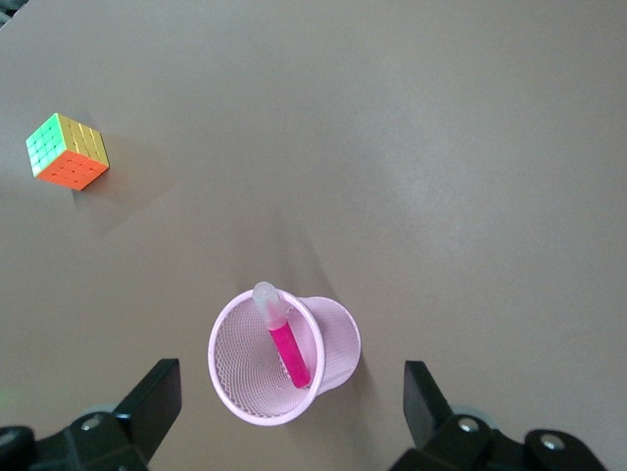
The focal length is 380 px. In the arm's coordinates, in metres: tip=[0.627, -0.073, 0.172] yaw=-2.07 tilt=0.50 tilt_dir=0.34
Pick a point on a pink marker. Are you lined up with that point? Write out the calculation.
Pink marker: pixel (287, 346)
Where the gripper would land: (382, 357)
Gap right in the picture: about -0.055 m
Gap up in the picture: about 0.012 m
Picture right, in the arm's axes = (cos(yaw), sin(yaw)) = (cos(-2.07), sin(-2.07)) = (-0.479, -0.878)
Picture up, in the arm's axes = (-sin(yaw), cos(yaw)) = (0.878, -0.479)
Move = gap right * picture right + gap up * picture up = -0.055 * (-0.479, -0.878) + 0.012 * (0.878, -0.479) = (0.037, 0.043) m
New position = tip + move = (0.627, -0.073) + (0.037, 0.043) = (0.664, -0.030) m
Length of the move = sqrt(0.037^2 + 0.043^2) = 0.057 m
Lined up (within 0.02 m)? 0.057 >= 0.02, so no
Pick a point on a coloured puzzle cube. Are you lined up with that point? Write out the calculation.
Coloured puzzle cube: pixel (67, 150)
Where the gripper would land: (382, 357)
Gap right in the picture: about -0.341 m
Gap up in the picture: about 0.230 m
Picture right, in the arm's axes = (cos(yaw), sin(yaw)) = (cos(-2.07), sin(-2.07)) = (-0.479, -0.878)
Picture up, in the arm's axes = (-sin(yaw), cos(yaw)) = (0.878, -0.479)
Move = gap right * picture right + gap up * picture up = -0.341 * (-0.479, -0.878) + 0.230 * (0.878, -0.479) = (0.365, 0.189) m
New position = tip + move = (0.627, -0.073) + (0.365, 0.189) = (0.992, 0.116) m
Length of the move = sqrt(0.365^2 + 0.189^2) = 0.411 m
Lined up (within 0.02 m)? 0.411 >= 0.02, so no
